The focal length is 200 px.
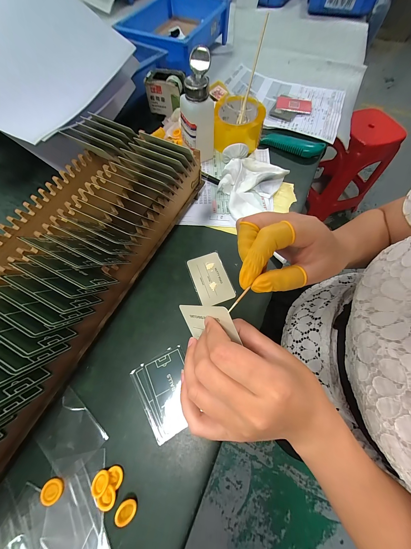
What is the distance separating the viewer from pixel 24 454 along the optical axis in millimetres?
224

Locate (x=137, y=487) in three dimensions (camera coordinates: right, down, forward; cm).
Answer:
(-7.5, 23.4, 21.6)

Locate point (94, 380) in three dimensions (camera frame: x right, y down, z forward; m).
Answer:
(-0.146, 0.139, 0.256)

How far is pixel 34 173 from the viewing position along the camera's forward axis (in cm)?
38.8

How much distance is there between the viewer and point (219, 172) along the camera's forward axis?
0.402 meters

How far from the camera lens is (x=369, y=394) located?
0.631 ft

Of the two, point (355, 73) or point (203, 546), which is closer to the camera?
point (355, 73)

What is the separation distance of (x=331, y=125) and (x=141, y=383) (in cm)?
65.5

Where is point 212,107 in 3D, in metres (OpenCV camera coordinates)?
(0.012, -0.298, 0.348)

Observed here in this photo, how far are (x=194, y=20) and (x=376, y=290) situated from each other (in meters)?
0.848

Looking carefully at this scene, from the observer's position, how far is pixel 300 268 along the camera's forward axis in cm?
17.2

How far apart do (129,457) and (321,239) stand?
0.313 m

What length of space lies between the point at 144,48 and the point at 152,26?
15.26 inches

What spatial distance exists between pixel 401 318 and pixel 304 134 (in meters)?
0.443

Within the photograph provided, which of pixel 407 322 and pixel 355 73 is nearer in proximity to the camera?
pixel 407 322

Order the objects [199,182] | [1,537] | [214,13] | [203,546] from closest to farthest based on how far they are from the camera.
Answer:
[1,537] → [199,182] → [214,13] → [203,546]

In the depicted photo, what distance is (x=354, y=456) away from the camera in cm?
16.3

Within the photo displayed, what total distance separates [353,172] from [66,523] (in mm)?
1475

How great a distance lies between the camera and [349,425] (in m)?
0.287

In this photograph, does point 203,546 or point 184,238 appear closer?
point 184,238

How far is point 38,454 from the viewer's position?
225 millimetres

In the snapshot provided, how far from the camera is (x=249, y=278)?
0.165m

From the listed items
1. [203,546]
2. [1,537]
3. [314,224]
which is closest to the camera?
[314,224]
